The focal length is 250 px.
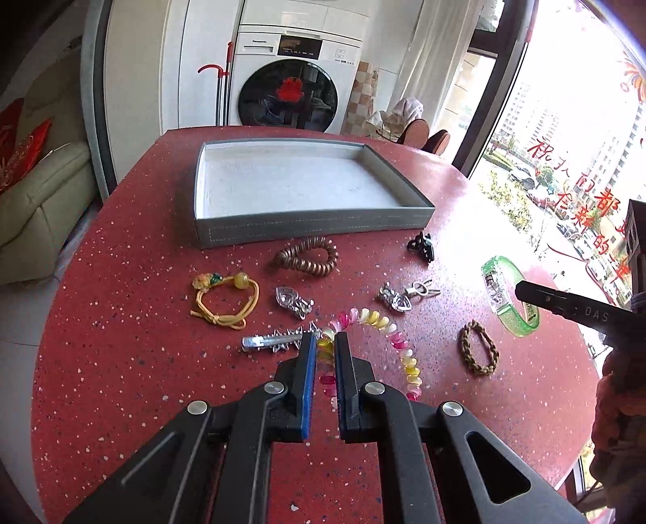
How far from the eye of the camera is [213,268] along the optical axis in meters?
0.211

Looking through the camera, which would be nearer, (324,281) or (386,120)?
(324,281)

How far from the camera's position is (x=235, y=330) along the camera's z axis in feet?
0.584

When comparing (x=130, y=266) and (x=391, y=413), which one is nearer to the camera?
(x=391, y=413)

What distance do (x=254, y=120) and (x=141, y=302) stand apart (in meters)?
1.185

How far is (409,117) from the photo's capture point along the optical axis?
907 mm

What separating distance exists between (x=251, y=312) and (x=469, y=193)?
1.776ft

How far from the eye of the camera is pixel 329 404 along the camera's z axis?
156mm

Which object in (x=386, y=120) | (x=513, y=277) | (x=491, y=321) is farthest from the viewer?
(x=386, y=120)

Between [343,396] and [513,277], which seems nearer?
[343,396]

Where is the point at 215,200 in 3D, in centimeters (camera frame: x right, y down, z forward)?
(-13.4, -9.1, 27.1)

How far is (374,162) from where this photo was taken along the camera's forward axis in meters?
0.402

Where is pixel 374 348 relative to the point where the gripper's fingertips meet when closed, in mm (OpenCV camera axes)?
(40, 24, 63)

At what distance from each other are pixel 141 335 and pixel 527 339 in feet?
1.356

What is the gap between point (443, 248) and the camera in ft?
1.009

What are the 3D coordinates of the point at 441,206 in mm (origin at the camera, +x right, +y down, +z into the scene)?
(203, -121, 393)

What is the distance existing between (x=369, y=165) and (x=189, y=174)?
0.304 metres

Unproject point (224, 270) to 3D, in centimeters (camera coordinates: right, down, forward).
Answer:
(-9.1, -0.4, 21.2)

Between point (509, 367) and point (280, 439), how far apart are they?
0.848ft

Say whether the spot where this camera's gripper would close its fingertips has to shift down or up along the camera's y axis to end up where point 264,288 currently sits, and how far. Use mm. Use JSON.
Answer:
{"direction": "up", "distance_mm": 23}

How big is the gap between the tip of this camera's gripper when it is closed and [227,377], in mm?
81

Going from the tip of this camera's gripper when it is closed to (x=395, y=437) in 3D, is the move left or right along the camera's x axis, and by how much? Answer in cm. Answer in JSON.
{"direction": "right", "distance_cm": 1.9}

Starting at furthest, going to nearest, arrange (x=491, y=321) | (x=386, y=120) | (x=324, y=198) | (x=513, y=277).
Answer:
(x=386, y=120) > (x=324, y=198) > (x=491, y=321) > (x=513, y=277)

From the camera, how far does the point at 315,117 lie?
1089 mm

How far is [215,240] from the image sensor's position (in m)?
0.220

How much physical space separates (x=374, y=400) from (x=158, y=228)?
0.892 ft

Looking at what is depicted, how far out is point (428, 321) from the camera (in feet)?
0.729
